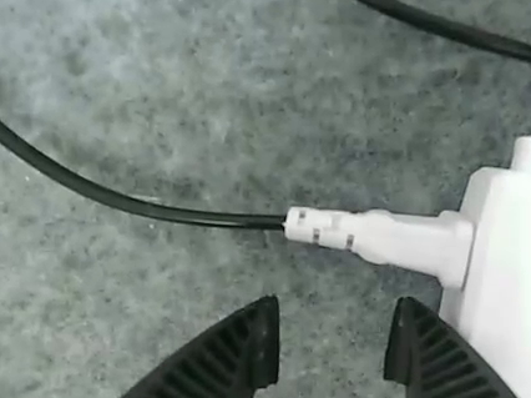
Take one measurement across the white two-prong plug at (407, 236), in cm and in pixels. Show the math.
Physical size ≈ 3.4 cm
Edge pixels: (314, 208), (467, 254)
Size in the image = √((467 − 314)² + (254 − 208)²) = 160 px
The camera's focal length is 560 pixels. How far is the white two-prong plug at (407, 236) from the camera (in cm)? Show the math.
Depth = focal length × physical size / size in the image = 560 × 3.4 / 160 = 11.9 cm
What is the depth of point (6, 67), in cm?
12.9
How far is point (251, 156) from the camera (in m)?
0.133
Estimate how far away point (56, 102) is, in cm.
13.0
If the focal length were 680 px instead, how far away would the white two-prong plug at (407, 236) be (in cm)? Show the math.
Depth = focal length × physical size / size in the image = 680 × 3.4 / 160 = 14.4 cm
